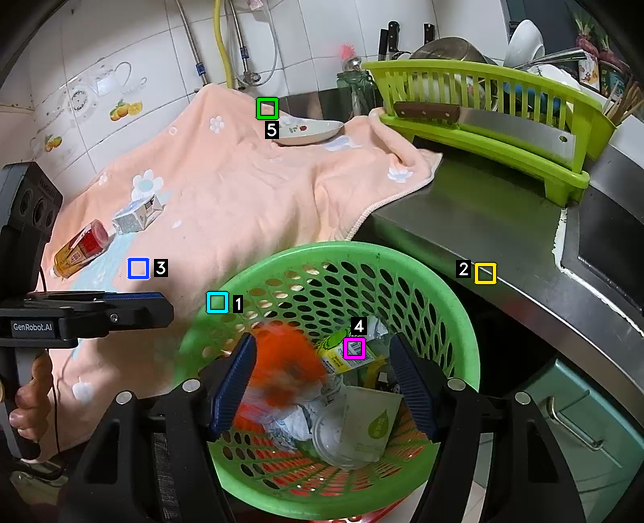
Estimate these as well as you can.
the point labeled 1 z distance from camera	25.2 centimetres
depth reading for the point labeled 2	18.1 centimetres
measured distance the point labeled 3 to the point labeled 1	14.2 centimetres
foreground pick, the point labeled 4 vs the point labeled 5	The point labeled 4
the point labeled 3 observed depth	27.0 centimetres
